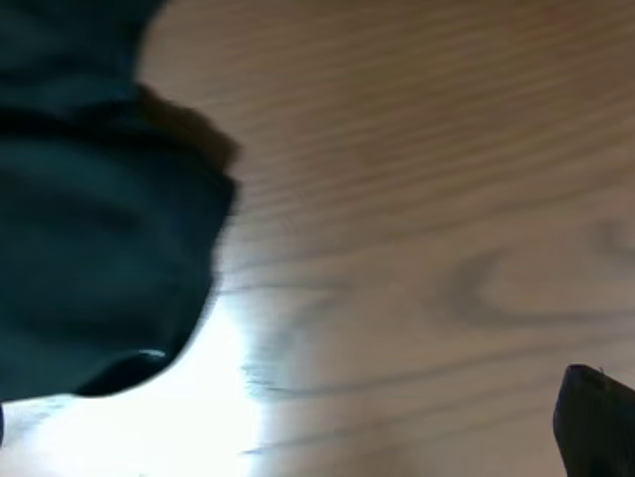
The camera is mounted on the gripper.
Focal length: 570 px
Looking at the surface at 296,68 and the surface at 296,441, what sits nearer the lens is the surface at 296,68.
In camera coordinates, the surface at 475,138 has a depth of 23.7 cm.
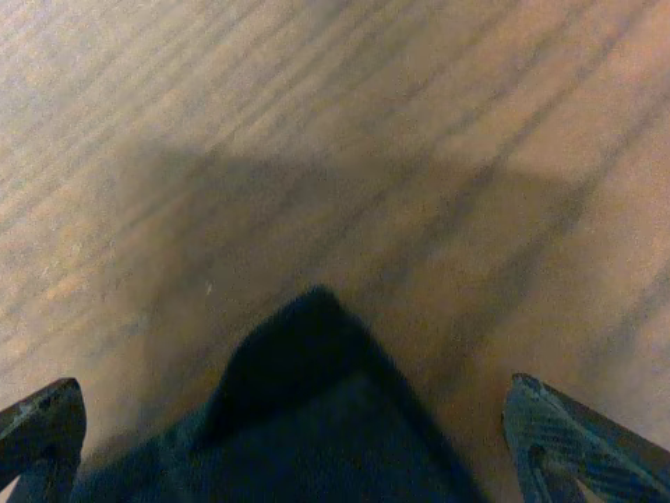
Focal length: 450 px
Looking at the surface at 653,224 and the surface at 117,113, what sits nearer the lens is the surface at 653,224.
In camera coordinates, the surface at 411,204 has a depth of 11.3 cm.
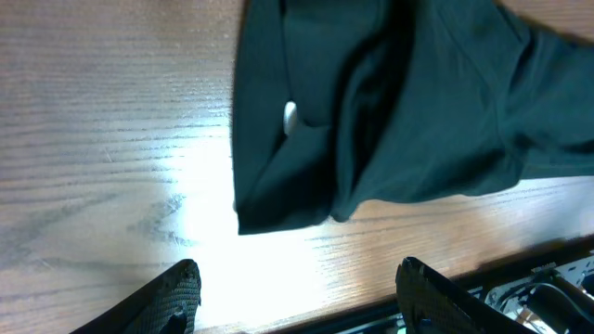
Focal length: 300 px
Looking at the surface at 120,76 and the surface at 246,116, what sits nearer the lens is the surface at 120,76.
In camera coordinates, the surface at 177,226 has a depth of 23.7 cm.
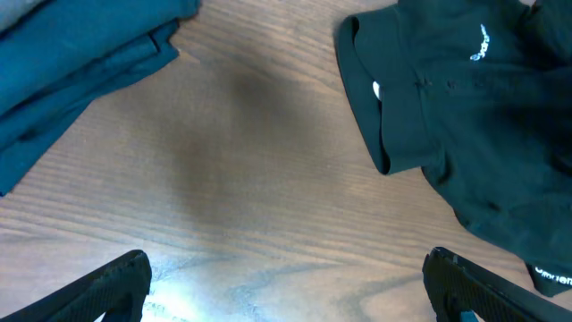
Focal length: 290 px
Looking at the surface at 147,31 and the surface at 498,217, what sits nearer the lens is the surface at 147,31.
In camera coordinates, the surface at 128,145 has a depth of 26.1 cm.
